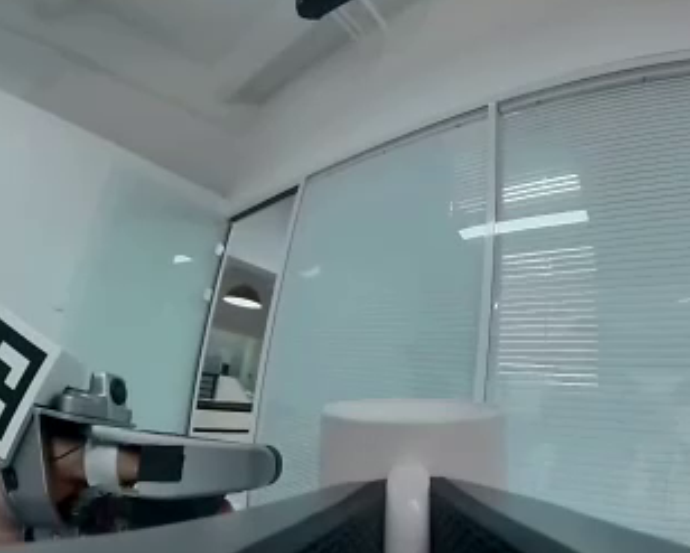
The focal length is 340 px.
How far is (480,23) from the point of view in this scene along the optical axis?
1.556 m

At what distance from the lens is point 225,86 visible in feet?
9.658

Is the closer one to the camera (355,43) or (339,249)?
(339,249)

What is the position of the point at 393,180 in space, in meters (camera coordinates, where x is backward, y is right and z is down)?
(-1.599, 0.219, -0.463)

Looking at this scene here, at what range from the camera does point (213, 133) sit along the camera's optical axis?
9.961 feet

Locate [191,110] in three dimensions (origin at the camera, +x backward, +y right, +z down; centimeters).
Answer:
(-291.0, -139.4, -147.5)

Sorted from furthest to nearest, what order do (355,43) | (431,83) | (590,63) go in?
(355,43)
(431,83)
(590,63)

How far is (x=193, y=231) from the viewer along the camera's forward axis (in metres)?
2.745

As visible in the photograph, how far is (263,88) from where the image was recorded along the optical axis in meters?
3.103

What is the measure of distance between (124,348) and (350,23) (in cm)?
283.8

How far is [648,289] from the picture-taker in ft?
2.330

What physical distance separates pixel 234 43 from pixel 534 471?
340.2 centimetres

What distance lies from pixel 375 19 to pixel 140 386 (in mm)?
3074

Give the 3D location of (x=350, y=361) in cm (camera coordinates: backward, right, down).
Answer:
(-140.8, 1.7, 35.8)

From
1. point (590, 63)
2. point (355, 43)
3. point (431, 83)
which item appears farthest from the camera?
point (355, 43)

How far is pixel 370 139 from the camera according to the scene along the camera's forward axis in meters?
1.812

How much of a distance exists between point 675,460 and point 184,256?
306.9 cm

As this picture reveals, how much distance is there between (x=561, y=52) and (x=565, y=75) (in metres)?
0.158

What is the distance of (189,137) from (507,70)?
2598mm

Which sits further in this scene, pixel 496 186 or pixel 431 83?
pixel 431 83

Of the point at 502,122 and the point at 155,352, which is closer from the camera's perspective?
the point at 502,122

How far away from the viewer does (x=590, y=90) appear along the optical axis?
1.029m

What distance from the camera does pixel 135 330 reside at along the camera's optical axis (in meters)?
2.378
